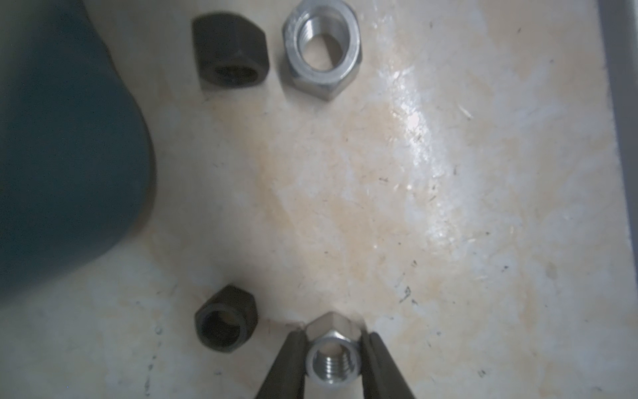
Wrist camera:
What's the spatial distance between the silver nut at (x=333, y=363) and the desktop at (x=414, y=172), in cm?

8.1 cm

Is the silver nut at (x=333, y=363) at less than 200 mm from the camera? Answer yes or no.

yes

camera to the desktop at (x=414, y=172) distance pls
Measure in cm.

8.7 cm

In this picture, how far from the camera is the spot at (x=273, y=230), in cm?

8.9 cm

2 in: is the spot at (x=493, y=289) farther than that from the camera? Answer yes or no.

yes

